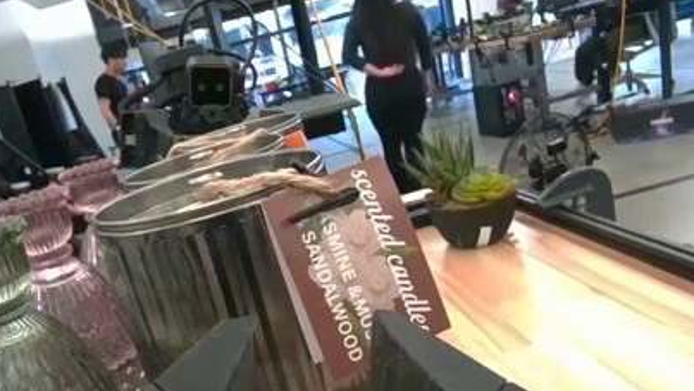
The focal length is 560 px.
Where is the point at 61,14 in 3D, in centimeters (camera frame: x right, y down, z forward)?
(-212.1, -135.2, 396.4)

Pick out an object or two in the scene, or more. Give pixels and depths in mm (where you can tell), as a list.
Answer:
- olive glass (19, 340)
- silver holder (231, 286): 168 mm

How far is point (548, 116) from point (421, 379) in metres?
4.001

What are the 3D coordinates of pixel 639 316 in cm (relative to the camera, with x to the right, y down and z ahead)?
(23.3, 9.9, 48.0)

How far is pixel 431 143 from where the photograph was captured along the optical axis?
730mm

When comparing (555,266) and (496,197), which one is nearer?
(555,266)

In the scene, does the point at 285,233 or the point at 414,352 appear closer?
the point at 414,352

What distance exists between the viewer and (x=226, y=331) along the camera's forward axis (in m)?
0.091

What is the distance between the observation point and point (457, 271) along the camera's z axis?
633 mm

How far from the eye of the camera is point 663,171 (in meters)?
3.290

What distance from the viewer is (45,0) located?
12.873 ft

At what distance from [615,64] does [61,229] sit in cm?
419.7

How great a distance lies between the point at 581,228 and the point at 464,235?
0.124m

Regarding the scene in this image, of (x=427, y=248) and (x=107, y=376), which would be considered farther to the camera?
(x=427, y=248)

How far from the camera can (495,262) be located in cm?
63.6

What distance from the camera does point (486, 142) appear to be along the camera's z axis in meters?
4.236

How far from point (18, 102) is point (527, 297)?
4.233 metres

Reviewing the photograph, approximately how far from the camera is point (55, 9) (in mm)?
3949
